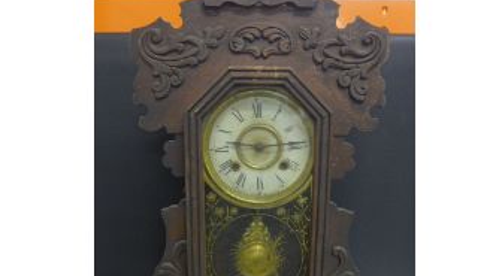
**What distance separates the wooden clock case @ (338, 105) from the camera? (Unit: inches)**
39.7 inches

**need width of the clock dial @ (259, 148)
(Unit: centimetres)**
14.2 centimetres

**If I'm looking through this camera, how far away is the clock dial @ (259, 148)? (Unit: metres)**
1.024 metres

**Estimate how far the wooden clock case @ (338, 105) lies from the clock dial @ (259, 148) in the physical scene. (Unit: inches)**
4.6 inches

